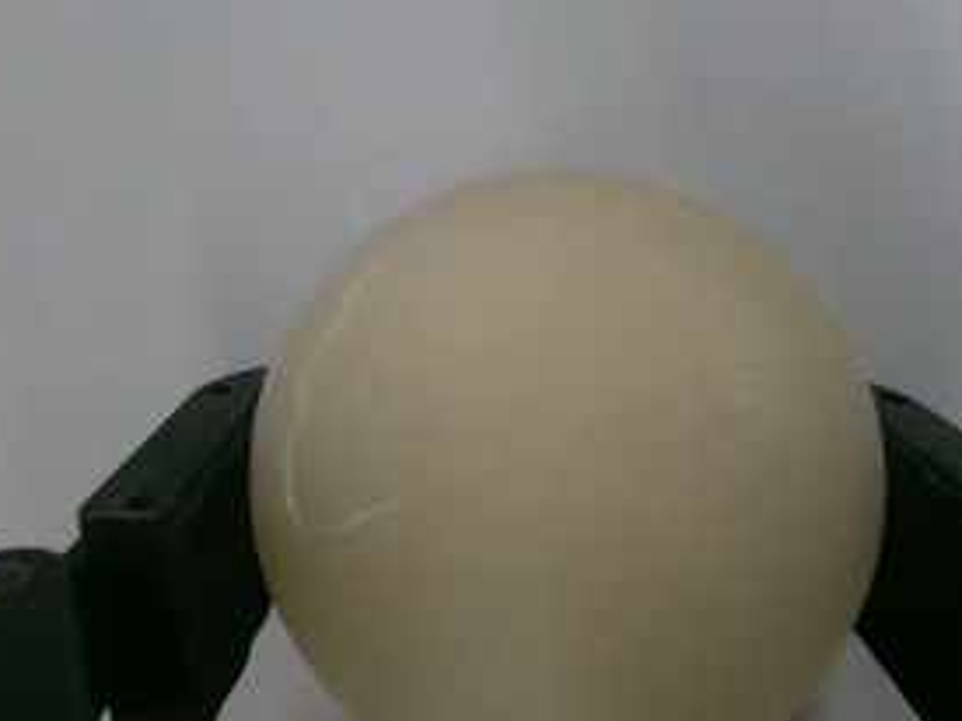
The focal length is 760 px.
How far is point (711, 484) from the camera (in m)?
0.07
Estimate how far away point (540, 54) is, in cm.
11.2
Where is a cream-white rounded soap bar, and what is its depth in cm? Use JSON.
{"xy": [568, 488], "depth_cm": 6.9}
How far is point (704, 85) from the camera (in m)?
0.11
